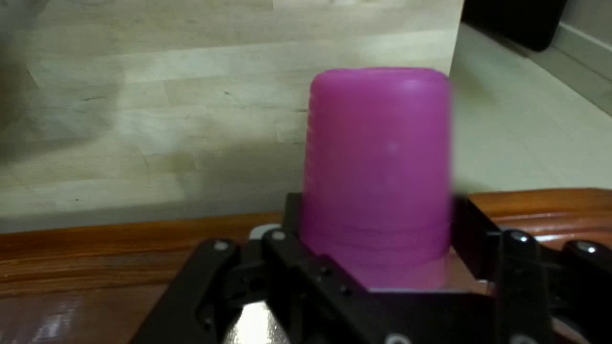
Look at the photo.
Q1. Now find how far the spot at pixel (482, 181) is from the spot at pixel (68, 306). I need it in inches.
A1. 20.5 inches

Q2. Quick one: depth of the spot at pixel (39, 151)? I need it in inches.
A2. 12.4 inches

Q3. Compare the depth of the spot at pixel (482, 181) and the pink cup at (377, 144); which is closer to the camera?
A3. The pink cup at (377, 144)

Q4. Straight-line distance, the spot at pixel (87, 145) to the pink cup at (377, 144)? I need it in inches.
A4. 11.5 inches

